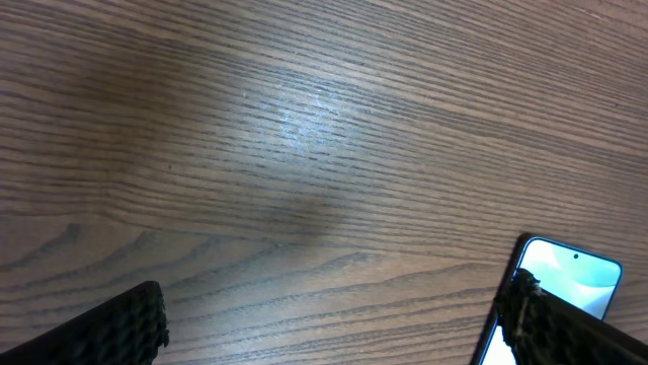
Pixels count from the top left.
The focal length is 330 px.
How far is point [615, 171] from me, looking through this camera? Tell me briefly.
Close to 9.4 in.

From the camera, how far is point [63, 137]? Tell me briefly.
I'd say 5.6 in.

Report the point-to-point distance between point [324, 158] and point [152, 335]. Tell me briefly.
approx 4.5 in

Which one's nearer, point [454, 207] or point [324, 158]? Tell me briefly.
Point [324, 158].

